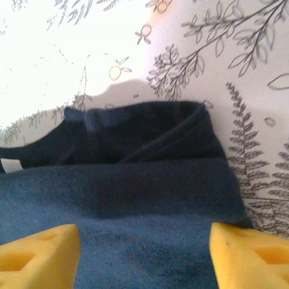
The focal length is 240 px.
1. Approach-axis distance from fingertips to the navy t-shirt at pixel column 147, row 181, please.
1 in
